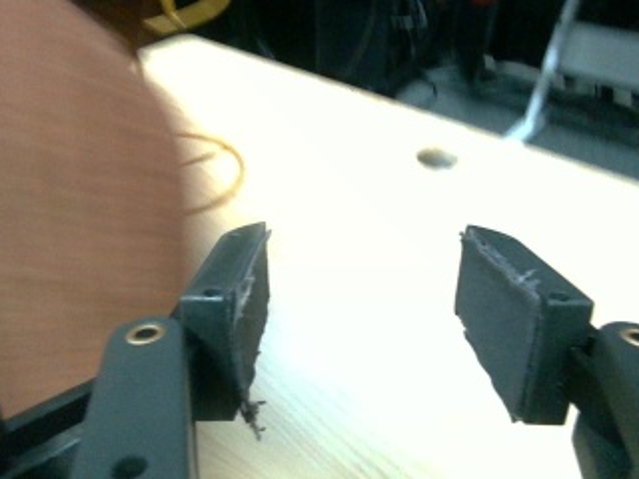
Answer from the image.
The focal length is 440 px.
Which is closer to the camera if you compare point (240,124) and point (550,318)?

Point (550,318)

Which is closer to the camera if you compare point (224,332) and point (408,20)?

Point (224,332)

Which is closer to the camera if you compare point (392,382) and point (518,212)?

Point (392,382)

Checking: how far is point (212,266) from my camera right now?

3.2 inches

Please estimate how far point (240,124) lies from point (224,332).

21.0 inches

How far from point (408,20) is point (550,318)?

76.8 inches

